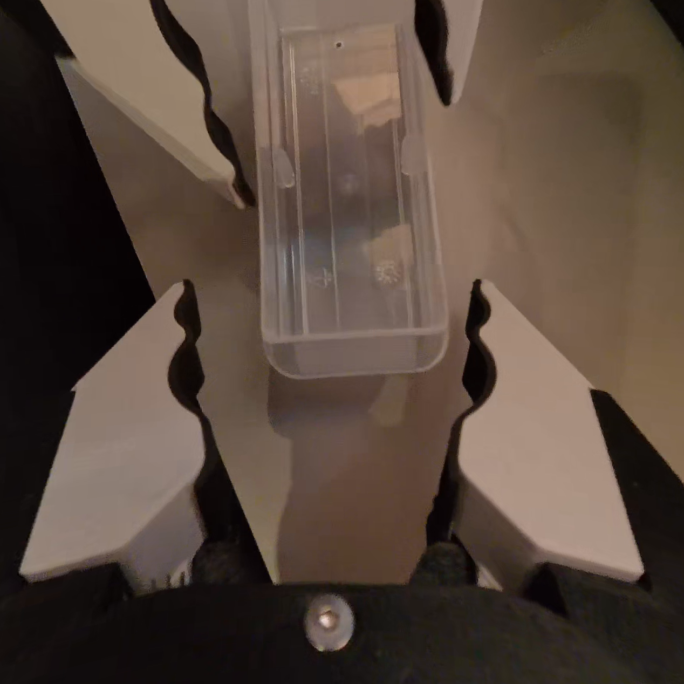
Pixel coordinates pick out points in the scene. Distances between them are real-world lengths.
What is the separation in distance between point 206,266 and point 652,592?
0.542 ft

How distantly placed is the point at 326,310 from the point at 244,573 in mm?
105

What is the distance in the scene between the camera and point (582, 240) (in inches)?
6.48

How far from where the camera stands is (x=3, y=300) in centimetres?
18.4

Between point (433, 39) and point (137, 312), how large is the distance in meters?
0.147

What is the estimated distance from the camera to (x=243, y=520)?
0.565 feet

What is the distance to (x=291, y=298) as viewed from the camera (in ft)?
0.546

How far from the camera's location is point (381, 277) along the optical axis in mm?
170

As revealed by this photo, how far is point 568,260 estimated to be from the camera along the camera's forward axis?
0.164m

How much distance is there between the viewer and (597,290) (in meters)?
0.163

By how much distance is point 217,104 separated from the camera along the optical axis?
18.1cm

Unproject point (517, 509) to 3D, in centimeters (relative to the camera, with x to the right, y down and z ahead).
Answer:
(2.6, 2.5, 6.8)

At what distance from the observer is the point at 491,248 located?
0.167m

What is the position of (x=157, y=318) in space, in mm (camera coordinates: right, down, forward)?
(-46, -7, 107)

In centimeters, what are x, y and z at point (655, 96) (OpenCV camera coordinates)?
(12.1, -9.6, 16.5)
